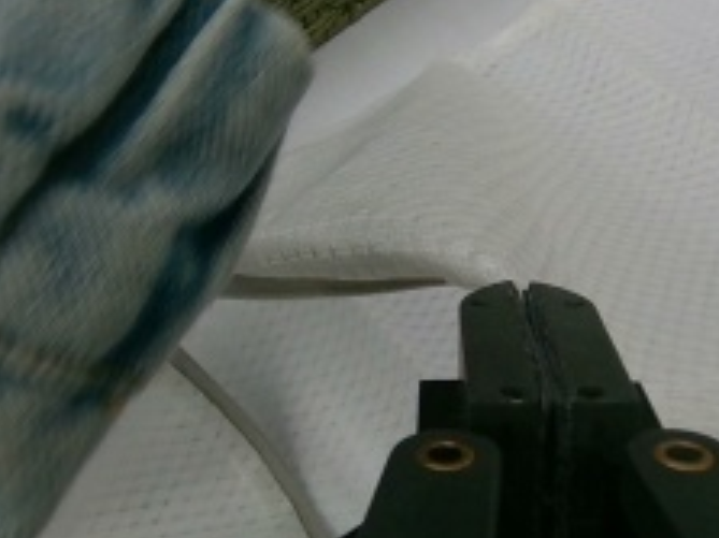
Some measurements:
### How much distance separates the camera from the point at (530,11)? No need to be exact.
13 inches

### depth from camera for the point at (259,388)
No need to be exact.
10 inches

### If I'm looking through this camera, how far away is the point at (265,471)? No need to be exact.
10 inches

